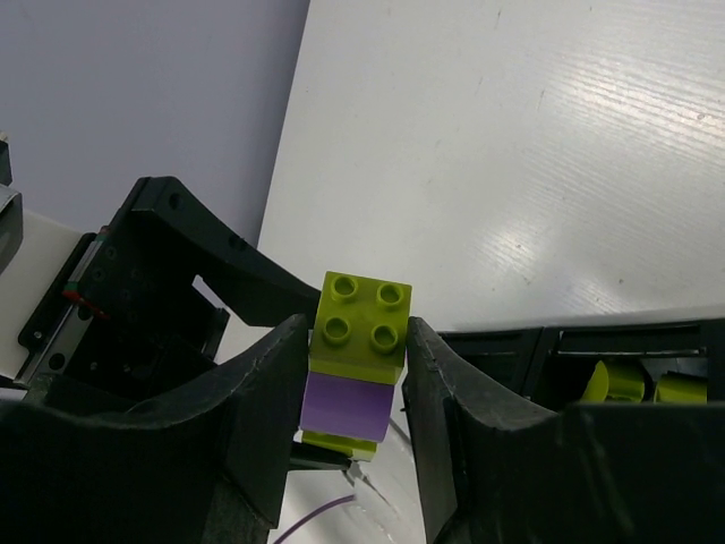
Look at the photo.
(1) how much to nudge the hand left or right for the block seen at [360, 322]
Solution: 0.2 centimetres to the right.
